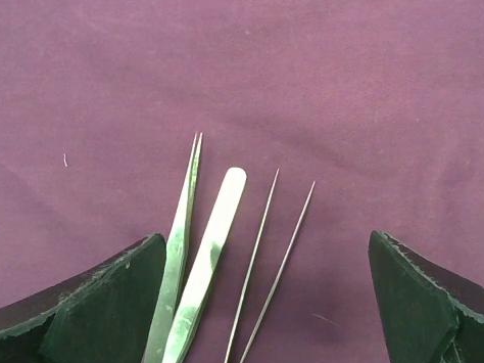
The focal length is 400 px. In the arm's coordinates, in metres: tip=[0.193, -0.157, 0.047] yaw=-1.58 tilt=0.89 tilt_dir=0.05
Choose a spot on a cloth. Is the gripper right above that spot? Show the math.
Cloth: pixel (406, 66)
Where the gripper would land: (275, 232)
Error right in the picture ≈ 0.059 m
Error up in the picture ≈ 0.075 m
Picture right, in the arm's axes = (cos(yaw), sin(yaw)) = (cos(-1.58), sin(-1.58)) = (-0.009, -1.000)
Picture up, in the arm's axes = (-sin(yaw), cos(yaw)) = (1.000, -0.009)
Move = error right × picture right + error up × picture up = 0.059 × (-0.009, -1.000) + 0.075 × (1.000, -0.009) = (0.074, -0.060) m
New position = tip + move = (0.193, -0.157) + (0.074, -0.060) = (0.267, -0.217) m
Distance to move = √(0.074² + (-0.060)²) = 0.095 m
Lined up (within 0.02 m)? 0.095 ≥ 0.02, so no
